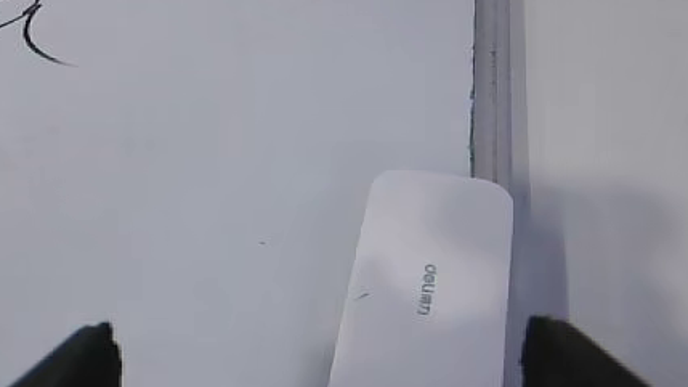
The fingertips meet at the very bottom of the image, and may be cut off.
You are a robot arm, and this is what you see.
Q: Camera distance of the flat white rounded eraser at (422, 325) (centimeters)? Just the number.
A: 29.7
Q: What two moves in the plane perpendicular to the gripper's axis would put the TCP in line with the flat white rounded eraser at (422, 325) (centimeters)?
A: right 4.2, down 9.1
